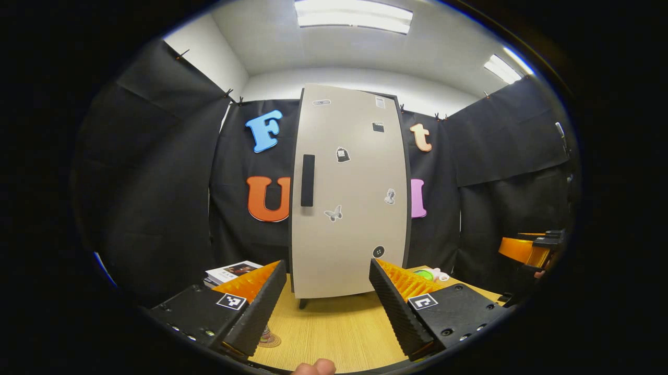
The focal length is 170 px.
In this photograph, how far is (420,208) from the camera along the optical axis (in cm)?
96.1

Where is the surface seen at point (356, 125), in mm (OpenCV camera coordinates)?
(73, -218, 468)

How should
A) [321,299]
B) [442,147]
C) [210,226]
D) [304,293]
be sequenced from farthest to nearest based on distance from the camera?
[442,147] → [210,226] → [321,299] → [304,293]

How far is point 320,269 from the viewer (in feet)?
1.25

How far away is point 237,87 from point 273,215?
1779mm

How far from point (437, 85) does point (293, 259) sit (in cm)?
261.8

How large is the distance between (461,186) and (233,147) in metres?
1.60

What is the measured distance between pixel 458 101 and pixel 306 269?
2.61 meters

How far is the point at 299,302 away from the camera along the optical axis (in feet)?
1.50

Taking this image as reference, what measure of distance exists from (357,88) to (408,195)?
1595mm

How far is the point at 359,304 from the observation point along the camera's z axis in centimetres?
49.4

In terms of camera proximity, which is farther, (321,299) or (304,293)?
(321,299)

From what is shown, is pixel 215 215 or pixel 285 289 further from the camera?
pixel 215 215

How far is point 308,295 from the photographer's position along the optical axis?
359mm

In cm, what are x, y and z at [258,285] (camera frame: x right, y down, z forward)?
(-5.3, 7.9, 9.3)

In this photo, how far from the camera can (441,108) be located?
140.9 cm

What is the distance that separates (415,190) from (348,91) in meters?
0.79

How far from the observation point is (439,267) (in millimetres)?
890

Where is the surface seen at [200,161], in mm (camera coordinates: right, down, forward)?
(-765, -178, 733)

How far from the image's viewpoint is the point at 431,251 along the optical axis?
2.988 feet

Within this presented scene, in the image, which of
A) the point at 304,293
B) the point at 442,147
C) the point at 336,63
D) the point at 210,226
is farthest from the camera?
the point at 336,63

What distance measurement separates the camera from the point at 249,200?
0.86m

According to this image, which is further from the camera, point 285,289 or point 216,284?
point 285,289
